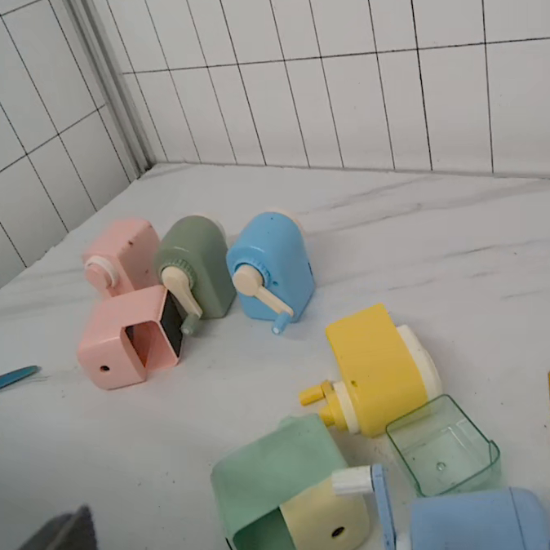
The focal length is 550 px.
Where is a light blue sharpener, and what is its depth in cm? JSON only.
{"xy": [270, 262], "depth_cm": 47.5}
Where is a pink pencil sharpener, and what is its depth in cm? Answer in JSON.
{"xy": [128, 347], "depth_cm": 47.6}
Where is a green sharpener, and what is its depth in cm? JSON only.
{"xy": [188, 262], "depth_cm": 51.0}
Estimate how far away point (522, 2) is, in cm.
55.1
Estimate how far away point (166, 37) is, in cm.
79.6
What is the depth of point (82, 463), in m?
0.44
